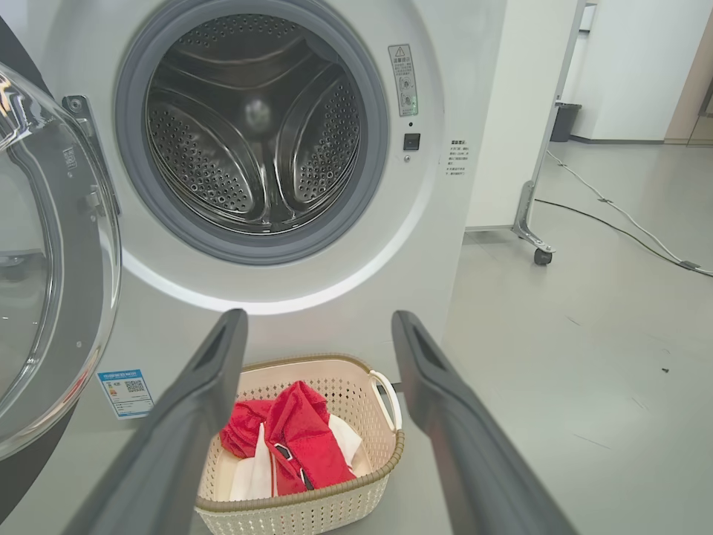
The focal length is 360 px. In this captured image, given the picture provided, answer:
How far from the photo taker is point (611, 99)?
9.545 ft

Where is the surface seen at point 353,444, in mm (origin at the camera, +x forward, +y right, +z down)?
(535, -5, 269)

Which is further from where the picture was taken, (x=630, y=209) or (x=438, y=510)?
(x=630, y=209)

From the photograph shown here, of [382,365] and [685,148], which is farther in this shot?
[685,148]

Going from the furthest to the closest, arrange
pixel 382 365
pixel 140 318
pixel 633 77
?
1. pixel 633 77
2. pixel 382 365
3. pixel 140 318

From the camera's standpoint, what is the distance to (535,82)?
106.4 centimetres

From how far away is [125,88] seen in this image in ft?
1.235

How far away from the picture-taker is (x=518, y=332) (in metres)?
0.891

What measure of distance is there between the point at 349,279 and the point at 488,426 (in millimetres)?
483

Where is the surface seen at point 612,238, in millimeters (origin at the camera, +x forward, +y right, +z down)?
(1427, 962, -106)

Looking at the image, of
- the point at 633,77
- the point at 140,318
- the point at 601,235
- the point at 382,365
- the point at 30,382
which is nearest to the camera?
the point at 30,382

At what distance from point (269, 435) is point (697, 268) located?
1.462m

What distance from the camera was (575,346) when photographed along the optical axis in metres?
0.853

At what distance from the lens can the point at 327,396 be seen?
0.595 metres

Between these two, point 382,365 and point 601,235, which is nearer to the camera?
point 382,365

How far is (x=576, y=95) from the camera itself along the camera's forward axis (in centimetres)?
299.2

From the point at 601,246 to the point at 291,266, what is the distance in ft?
4.223

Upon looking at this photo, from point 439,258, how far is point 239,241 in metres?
0.295

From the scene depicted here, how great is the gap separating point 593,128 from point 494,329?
2.870m

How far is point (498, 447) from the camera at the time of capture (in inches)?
2.41

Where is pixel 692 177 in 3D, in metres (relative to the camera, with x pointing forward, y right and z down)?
(2.327, 2.062, -0.555)

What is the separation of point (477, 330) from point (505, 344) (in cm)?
6.9

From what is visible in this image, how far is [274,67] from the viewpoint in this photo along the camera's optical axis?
69.3cm
